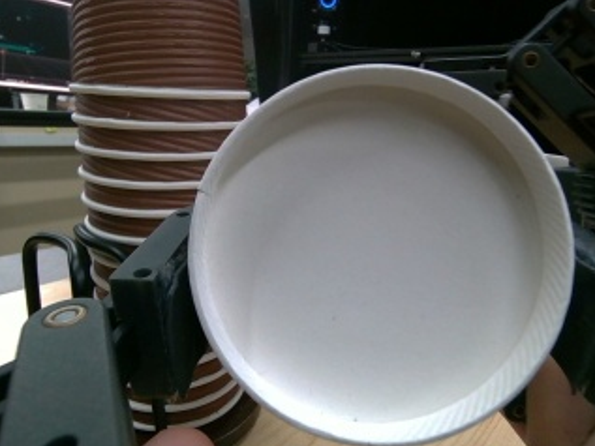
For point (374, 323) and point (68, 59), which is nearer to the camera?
point (374, 323)

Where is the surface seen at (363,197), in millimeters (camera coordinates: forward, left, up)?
(84, -14, 5)

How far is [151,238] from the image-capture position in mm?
86

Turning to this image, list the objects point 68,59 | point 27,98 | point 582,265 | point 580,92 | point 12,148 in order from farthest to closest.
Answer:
1. point 68,59
2. point 27,98
3. point 12,148
4. point 580,92
5. point 582,265

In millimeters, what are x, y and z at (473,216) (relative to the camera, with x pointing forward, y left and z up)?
(82, -36, 1)

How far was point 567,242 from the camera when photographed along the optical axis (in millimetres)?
71

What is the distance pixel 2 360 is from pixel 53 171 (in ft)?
4.073

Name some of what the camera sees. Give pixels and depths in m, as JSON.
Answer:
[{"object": "cup", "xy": [381, 252], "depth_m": 0.083}]

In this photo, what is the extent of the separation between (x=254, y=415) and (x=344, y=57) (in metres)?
1.197

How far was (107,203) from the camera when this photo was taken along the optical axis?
0.654 feet

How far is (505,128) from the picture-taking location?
0.077 metres

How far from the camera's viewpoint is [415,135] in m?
0.083

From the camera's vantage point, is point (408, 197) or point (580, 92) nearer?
point (408, 197)

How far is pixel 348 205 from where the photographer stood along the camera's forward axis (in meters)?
0.084

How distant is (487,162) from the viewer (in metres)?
0.081

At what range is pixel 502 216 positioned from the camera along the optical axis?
80mm
